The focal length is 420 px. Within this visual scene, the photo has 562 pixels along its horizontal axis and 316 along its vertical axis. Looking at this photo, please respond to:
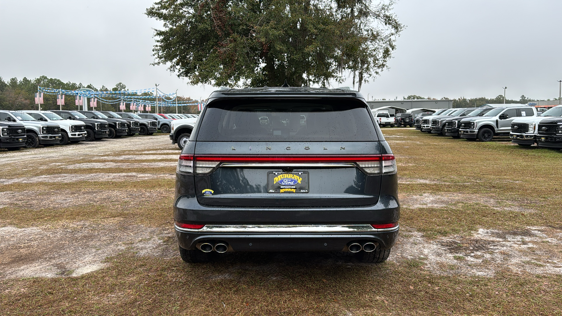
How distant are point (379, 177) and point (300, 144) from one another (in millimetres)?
675

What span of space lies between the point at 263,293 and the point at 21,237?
3297 mm

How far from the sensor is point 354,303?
3.21 metres

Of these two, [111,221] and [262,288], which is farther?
[111,221]

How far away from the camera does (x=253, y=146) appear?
10.6ft

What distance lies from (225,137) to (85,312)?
165 centimetres

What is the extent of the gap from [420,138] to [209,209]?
25.6 metres

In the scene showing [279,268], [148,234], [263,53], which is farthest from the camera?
[263,53]

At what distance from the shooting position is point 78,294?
3361 millimetres

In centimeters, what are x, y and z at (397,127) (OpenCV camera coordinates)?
(1493, -395, 5384)

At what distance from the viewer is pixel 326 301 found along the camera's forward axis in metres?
3.25

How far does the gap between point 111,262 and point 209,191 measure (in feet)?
5.17

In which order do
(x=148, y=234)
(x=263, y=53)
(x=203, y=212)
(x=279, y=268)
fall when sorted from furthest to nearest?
1. (x=263, y=53)
2. (x=148, y=234)
3. (x=279, y=268)
4. (x=203, y=212)

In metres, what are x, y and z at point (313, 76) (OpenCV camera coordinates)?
(2.04, -5.21, 26.58)

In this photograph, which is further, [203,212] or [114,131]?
[114,131]

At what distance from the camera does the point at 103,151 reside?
1733 centimetres

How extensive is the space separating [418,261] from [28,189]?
7.51 m

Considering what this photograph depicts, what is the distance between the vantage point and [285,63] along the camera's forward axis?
84.0ft

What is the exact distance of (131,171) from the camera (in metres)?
10.8

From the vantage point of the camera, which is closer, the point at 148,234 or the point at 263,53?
the point at 148,234

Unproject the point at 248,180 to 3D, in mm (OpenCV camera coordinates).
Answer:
(-248, 172, 3234)

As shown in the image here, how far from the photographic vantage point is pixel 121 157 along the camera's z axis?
14586 mm

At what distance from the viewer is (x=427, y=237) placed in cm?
489
